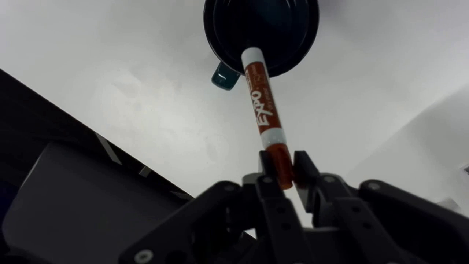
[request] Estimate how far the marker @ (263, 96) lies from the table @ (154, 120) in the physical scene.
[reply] 23.9 centimetres
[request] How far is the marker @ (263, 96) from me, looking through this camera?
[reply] Approximately 19.2 centimetres.
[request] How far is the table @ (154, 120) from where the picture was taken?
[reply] That's 38.7 centimetres.
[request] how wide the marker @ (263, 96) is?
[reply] Roughly 1.5 centimetres.
